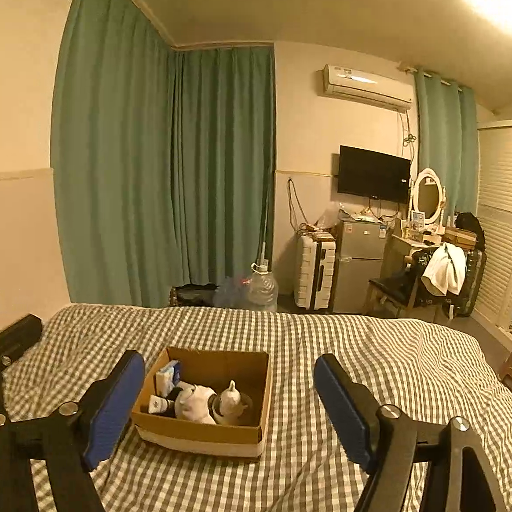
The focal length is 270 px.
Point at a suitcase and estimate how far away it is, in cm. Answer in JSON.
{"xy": [312, 279], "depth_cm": 213.2}
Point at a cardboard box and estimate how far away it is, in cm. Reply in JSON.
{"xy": [214, 369], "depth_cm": 54.7}
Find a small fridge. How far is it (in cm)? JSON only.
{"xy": [361, 240], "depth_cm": 198.5}
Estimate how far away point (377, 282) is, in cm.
177.4
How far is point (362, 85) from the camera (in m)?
1.670
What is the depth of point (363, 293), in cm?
211.4
